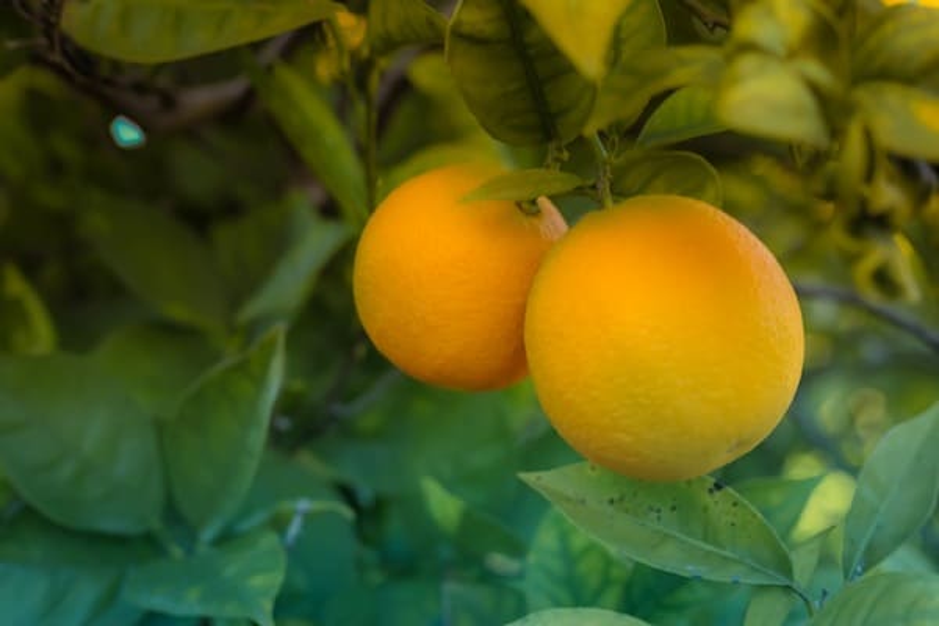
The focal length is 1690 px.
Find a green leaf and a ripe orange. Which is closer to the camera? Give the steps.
Green leaf: pixel (669, 523), depth ≈ 48.2 cm
Ripe orange: pixel (662, 337), depth ≈ 41.5 cm
Comparison: 41.5 < 48.2
Answer: ripe orange
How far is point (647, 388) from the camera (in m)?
0.418
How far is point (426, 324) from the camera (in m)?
0.463
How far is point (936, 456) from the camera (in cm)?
48.4
